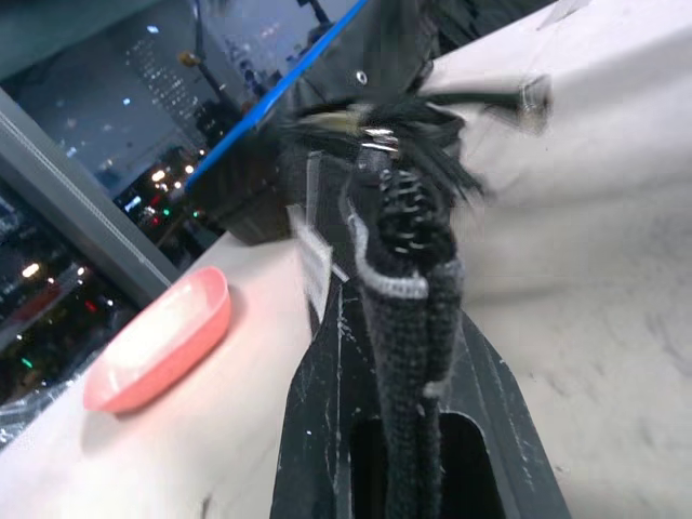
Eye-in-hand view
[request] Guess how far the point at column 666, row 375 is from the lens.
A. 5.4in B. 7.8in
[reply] A. 5.4in
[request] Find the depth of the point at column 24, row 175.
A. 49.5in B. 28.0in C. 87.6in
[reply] B. 28.0in
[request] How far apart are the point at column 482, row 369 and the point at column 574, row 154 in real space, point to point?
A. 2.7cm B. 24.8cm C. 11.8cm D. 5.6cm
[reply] B. 24.8cm
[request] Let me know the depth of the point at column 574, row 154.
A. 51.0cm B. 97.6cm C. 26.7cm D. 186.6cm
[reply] C. 26.7cm
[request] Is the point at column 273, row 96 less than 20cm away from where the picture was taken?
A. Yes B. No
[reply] B. No
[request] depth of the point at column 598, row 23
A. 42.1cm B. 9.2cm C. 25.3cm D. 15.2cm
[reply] A. 42.1cm
